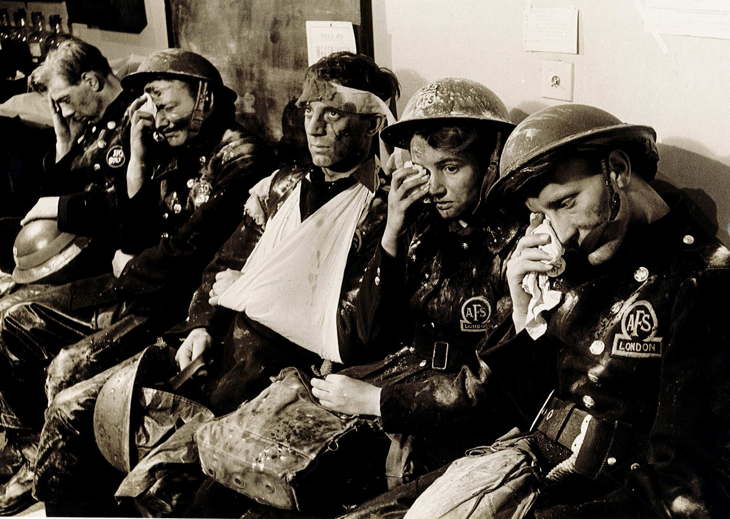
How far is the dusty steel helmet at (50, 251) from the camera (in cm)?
324.6
